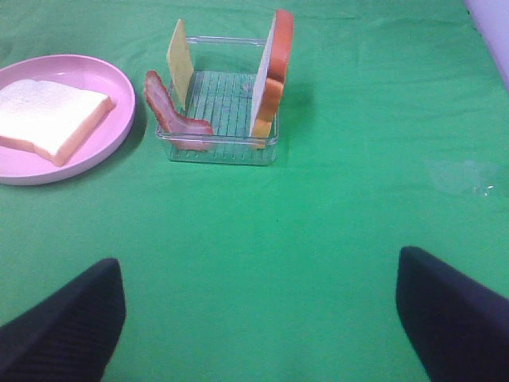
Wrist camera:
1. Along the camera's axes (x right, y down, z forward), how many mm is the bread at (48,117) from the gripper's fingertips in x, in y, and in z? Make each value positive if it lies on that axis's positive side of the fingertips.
[-235, -99, 338]
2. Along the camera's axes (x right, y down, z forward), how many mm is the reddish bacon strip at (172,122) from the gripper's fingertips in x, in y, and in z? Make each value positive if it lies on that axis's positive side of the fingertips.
[-93, -92, 328]
